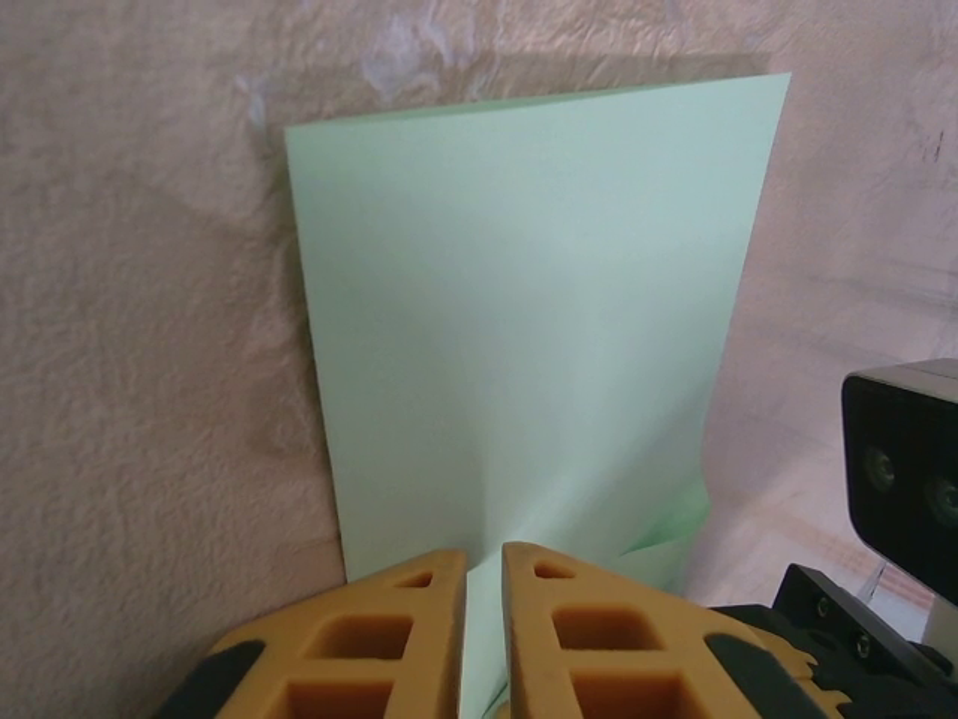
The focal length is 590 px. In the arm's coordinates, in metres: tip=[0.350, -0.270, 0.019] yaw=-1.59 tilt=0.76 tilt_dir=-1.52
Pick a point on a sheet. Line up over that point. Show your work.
Sheet: pixel (524, 300)
Going straight down, the gripper lands at: (470, 563)
Offset right in the picture ≈ 0.008 m
Offset up in the picture ≈ 0.043 m
Picture right, in the arm's axes = (cos(yaw), sin(yaw)) = (cos(-1.59), sin(-1.59)) = (-0.019, -1.000)
Picture up, in the arm's axes = (-sin(yaw), cos(yaw)) = (1.000, -0.019)
Move = offset right · picture right + offset up · picture up = 0.008 · (-0.019, -1.000) + 0.043 · (1.000, -0.019) = (0.043, -0.009) m
New position = tip + move = (0.350, -0.270) + (0.043, -0.009) = (0.393, -0.279) m
Length of the move = √(0.043² + (-0.009)²) = 0.044 m
Lined up before moving (within 0.02 m)? 0.044 ≥ 0.02, so no
